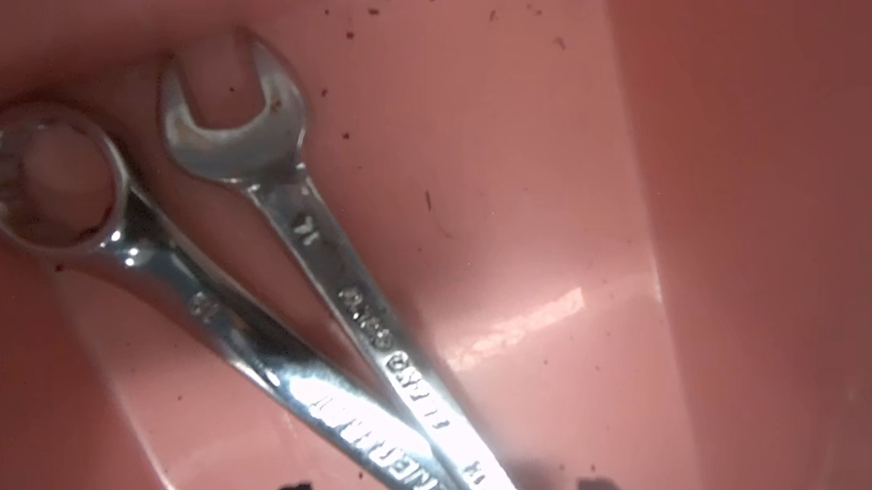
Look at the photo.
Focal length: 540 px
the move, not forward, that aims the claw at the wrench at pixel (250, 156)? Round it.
Go 5 cm left and 4 cm up.
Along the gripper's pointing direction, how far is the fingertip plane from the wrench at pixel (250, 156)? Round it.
Around 5 cm forward.
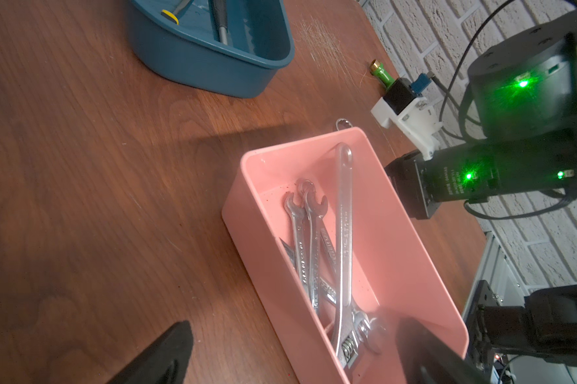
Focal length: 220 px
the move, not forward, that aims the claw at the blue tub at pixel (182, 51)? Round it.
Go 10 cm left and 11 cm up.
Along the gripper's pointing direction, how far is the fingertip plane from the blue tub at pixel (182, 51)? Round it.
Around 16 cm forward.
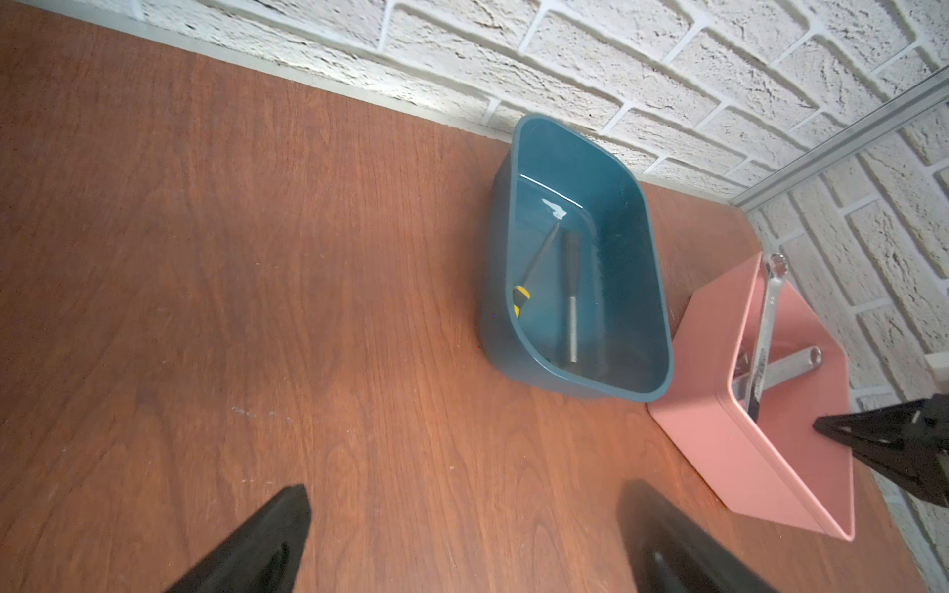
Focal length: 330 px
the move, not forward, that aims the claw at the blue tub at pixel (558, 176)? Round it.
Go 10 cm right and 4 cm up.
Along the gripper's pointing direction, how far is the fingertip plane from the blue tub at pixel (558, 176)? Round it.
Around 33 cm forward.
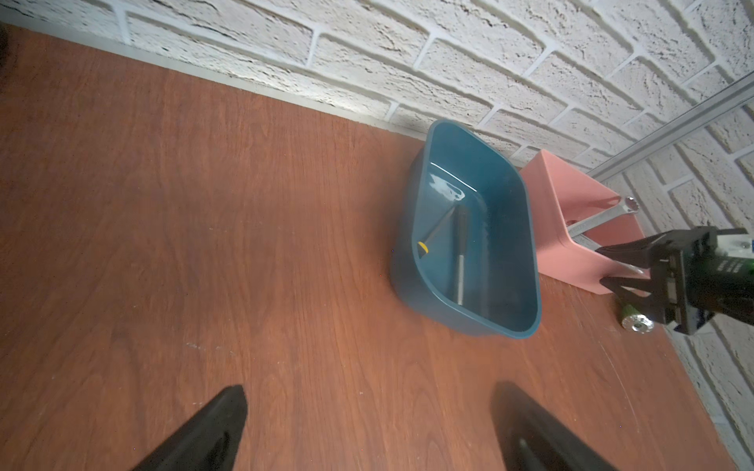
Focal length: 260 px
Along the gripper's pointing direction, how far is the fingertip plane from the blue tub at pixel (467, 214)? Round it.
Around 29 cm forward.
